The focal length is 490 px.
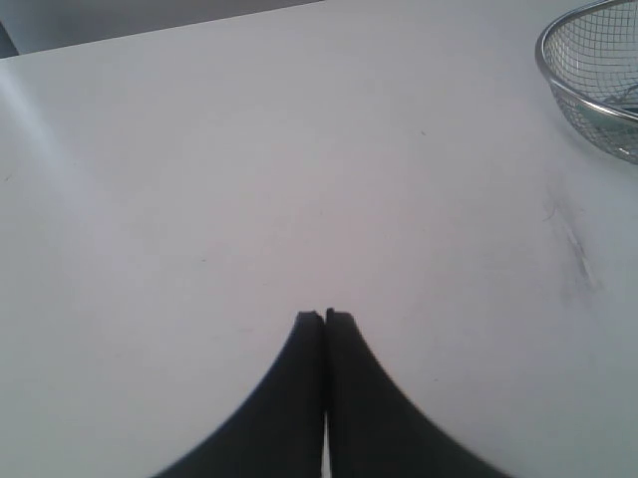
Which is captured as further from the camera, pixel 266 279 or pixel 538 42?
pixel 538 42

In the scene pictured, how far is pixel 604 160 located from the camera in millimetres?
350

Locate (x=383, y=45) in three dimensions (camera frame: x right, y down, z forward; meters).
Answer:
(0.073, -0.189, 0.543)

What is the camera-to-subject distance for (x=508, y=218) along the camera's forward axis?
318 millimetres

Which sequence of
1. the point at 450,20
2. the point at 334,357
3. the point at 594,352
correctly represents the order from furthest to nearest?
the point at 450,20 > the point at 594,352 > the point at 334,357

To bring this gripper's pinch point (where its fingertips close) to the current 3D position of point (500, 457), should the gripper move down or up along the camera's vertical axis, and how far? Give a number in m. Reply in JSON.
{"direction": "down", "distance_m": 0.071}

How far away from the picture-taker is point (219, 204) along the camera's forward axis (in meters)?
0.362

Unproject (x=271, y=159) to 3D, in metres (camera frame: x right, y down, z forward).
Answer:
(-0.037, -0.047, 0.399)

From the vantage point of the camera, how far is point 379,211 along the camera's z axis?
337 mm

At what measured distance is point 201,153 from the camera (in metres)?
0.417

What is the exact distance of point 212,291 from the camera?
0.983ft

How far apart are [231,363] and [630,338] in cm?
20.2

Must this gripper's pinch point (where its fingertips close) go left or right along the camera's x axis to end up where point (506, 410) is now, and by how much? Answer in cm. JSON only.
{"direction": "right", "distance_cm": 8.5}

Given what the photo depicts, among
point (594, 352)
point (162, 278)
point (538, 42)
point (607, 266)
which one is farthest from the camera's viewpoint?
point (538, 42)

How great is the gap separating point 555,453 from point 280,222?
205 mm

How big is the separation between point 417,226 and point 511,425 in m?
0.135

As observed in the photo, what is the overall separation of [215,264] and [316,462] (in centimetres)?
25.9

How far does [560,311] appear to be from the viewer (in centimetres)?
26.2

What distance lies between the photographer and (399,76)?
0.482 meters

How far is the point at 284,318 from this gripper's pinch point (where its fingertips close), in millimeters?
162

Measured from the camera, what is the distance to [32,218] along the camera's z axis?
37.6cm

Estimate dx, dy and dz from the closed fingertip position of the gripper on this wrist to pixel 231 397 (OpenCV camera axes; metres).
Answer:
(-0.044, 0.058, 0.126)

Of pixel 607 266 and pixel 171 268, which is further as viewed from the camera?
pixel 171 268

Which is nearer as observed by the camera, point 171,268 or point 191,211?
point 171,268

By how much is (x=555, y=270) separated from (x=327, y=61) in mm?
339

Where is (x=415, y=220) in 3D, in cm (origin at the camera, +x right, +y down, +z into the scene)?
(6.5, 0.2, 32.6)

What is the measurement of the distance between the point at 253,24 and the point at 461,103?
0.329m
